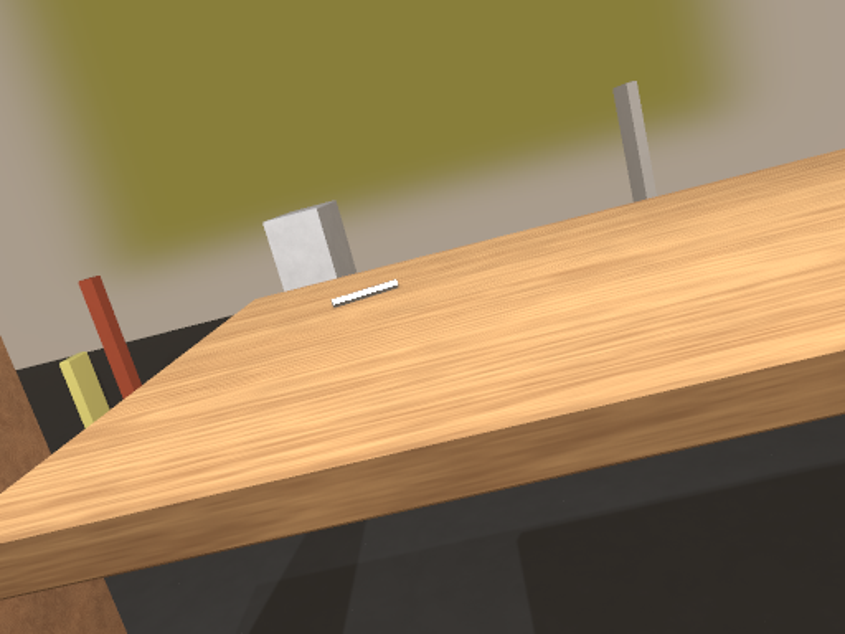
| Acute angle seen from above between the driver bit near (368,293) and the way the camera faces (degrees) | 75 |
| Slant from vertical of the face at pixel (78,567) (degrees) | 0 |
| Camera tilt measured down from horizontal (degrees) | 13 |
